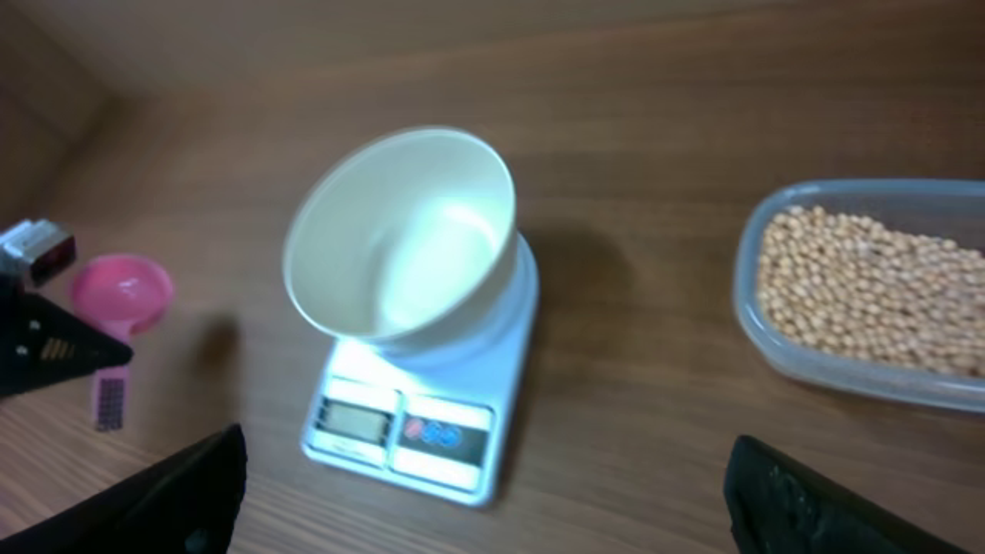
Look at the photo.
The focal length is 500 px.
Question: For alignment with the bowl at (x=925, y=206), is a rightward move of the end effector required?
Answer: yes

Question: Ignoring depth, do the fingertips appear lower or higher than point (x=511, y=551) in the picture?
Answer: higher

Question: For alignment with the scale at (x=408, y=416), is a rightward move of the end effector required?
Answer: no

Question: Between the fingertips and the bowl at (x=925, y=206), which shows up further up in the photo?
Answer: the bowl at (x=925, y=206)

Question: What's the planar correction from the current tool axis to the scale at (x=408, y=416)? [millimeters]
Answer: left: 57 mm, then down: 164 mm

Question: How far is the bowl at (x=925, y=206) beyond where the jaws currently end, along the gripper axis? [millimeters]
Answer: approx. 188 mm

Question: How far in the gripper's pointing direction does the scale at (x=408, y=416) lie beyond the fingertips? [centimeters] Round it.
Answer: approx. 21 cm

